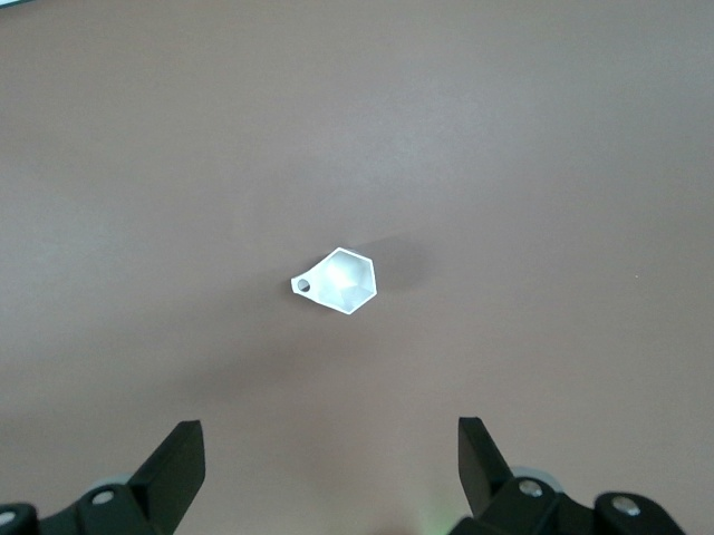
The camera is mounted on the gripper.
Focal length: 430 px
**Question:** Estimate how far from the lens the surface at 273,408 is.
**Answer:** 67.7 cm

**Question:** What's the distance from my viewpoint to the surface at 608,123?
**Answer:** 61.0 cm

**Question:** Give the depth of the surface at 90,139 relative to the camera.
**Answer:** 61.2 cm

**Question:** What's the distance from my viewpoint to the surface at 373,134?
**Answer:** 61.3 cm

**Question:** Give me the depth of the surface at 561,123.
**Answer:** 61.1 cm

